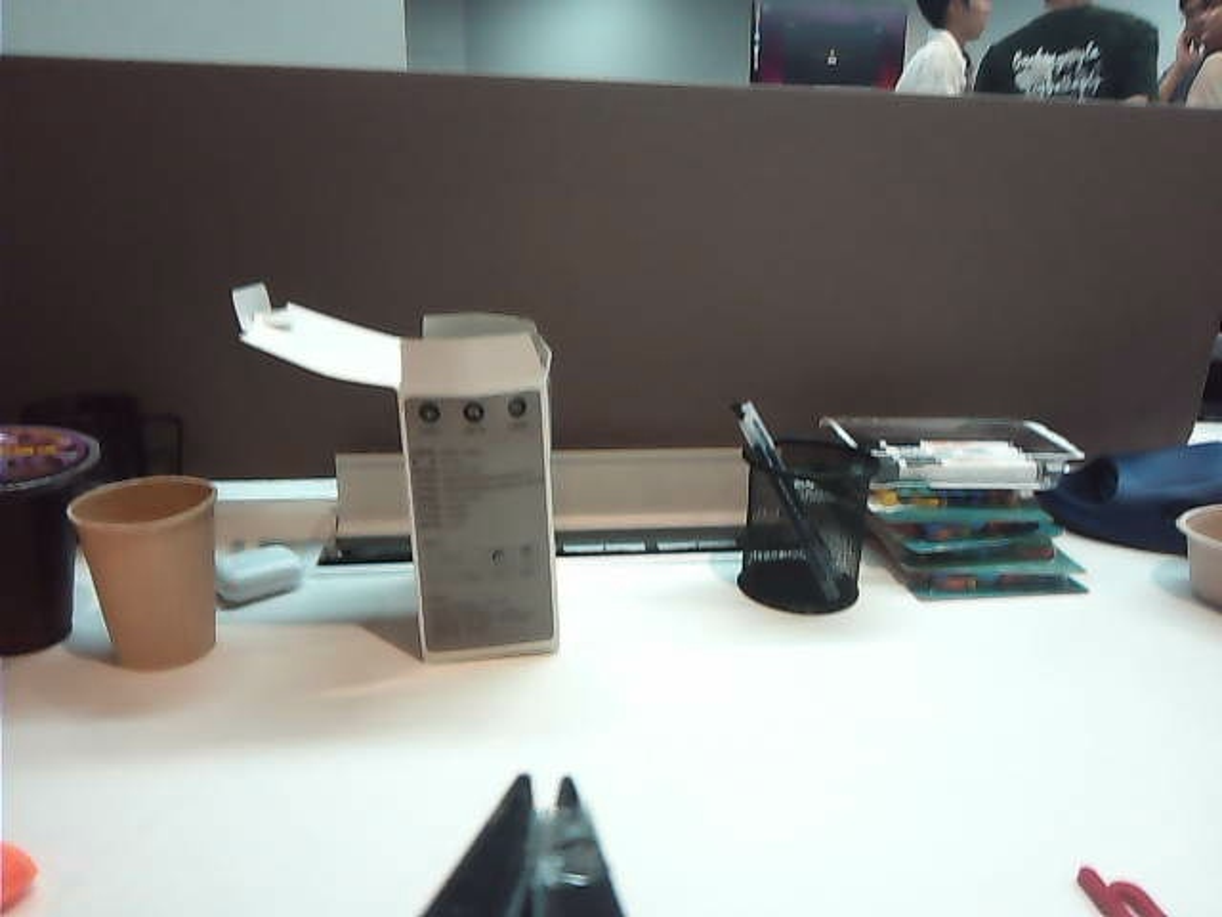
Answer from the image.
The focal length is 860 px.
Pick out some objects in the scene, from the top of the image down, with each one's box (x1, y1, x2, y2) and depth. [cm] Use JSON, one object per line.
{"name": "white cardboard box", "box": [233, 285, 558, 661], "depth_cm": 45.7}
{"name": "pen", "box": [731, 401, 840, 604], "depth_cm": 57.3}
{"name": "clear plastic box", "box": [819, 416, 1083, 491], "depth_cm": 69.0}
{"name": "dark plastic cup", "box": [0, 424, 99, 655], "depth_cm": 47.9}
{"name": "black mesh pen holder", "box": [737, 439, 876, 613], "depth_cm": 56.7}
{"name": "dark blue cloth", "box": [1039, 443, 1222, 554], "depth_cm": 69.5}
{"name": "brown paper cup", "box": [67, 476, 216, 669], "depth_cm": 46.1}
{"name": "stack of teal packets", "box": [867, 485, 1086, 600], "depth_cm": 62.6}

